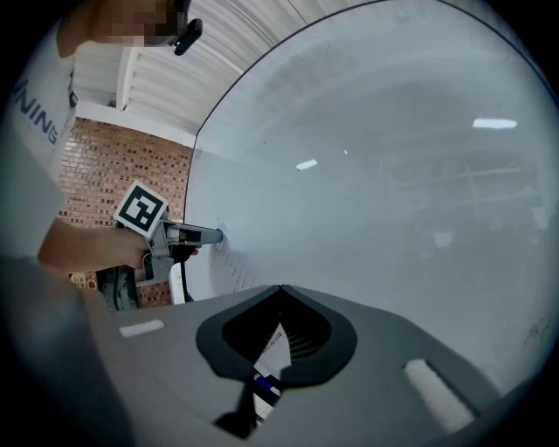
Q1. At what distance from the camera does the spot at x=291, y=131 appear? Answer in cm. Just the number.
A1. 16.7

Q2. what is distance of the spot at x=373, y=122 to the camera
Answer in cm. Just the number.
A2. 9.9

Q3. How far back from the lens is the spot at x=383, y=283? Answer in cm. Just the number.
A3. 9.0

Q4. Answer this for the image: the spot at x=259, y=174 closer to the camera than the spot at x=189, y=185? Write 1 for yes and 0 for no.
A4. 1

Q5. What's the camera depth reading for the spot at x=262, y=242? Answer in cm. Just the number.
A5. 18.8

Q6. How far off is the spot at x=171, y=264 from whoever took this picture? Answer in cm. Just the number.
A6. 18.5

